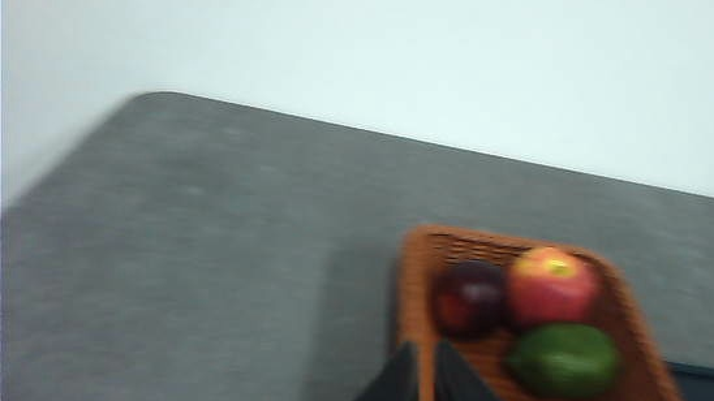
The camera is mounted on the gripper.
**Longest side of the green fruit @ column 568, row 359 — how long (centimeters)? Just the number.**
8.2

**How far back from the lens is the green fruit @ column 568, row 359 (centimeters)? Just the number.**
42.4

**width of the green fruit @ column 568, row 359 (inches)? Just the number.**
2.0

